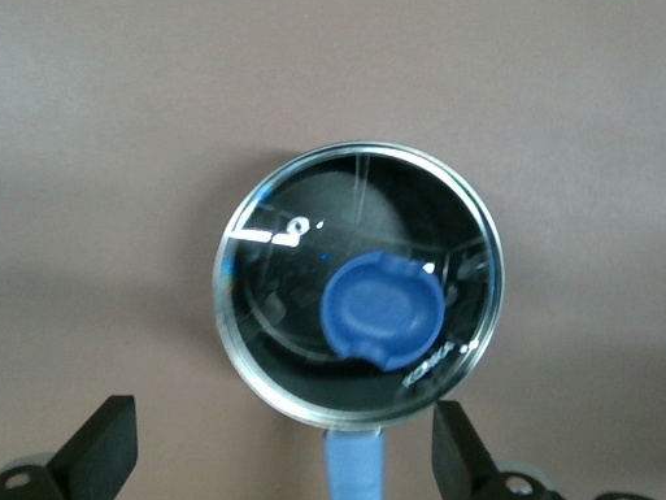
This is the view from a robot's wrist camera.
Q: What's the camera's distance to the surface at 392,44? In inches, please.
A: 14.3 inches
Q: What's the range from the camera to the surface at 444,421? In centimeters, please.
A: 13.9 centimeters
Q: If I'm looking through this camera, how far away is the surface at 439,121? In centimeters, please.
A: 37.4 centimeters
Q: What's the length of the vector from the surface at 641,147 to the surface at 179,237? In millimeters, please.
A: 362 millimeters
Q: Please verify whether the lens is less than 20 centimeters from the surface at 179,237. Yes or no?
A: No
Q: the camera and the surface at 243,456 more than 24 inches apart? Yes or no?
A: No
